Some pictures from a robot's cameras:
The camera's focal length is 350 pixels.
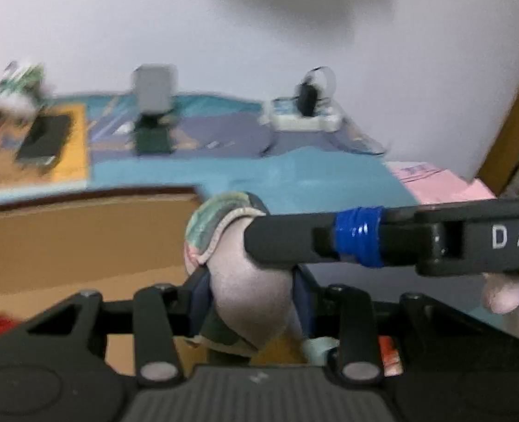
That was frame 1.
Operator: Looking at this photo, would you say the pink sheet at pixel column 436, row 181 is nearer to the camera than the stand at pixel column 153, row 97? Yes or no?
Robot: No.
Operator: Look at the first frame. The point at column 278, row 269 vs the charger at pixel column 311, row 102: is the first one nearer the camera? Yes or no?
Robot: Yes.
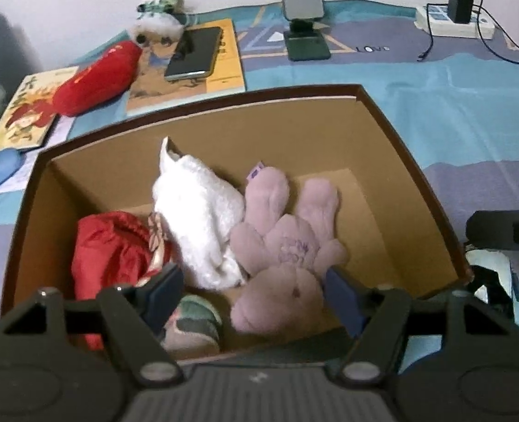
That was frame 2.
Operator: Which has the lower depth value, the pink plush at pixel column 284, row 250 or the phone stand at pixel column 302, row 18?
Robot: The pink plush.
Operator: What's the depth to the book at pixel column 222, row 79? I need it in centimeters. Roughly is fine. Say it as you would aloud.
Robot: Forty-seven centimetres.
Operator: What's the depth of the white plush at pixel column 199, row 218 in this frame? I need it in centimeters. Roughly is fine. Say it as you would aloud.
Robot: Twenty-six centimetres.
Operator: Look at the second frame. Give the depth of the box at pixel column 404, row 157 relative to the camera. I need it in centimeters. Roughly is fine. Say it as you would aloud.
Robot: Twenty-four centimetres.
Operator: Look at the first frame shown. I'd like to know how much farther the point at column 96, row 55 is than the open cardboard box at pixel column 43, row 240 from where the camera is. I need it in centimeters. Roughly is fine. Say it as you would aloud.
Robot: Twenty-six centimetres.
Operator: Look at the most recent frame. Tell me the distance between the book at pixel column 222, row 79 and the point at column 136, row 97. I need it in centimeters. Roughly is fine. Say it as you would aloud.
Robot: Thirteen centimetres.
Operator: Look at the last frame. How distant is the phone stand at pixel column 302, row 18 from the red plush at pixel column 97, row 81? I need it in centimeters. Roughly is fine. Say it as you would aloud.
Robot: Thirty-four centimetres.
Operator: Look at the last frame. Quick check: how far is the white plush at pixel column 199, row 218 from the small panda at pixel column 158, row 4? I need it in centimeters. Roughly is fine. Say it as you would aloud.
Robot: Forty-six centimetres.
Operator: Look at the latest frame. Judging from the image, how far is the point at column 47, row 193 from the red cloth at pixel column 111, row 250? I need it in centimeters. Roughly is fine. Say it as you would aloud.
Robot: Nine centimetres.
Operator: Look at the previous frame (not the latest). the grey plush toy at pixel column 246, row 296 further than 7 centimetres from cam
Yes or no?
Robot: Yes.
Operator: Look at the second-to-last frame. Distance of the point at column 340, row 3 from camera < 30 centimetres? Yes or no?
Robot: No.
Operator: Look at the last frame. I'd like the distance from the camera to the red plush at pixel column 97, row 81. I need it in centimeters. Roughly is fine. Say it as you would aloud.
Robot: Forty-six centimetres.
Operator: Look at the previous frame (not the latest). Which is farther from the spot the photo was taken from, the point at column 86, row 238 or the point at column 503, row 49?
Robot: The point at column 503, row 49.
